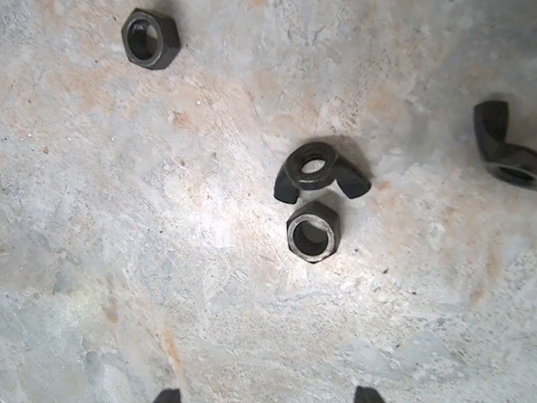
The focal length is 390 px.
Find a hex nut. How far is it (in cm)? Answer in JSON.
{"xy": [148, 32], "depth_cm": 16.6}
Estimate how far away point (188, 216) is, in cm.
19.1
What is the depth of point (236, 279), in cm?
19.1
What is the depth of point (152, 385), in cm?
23.4
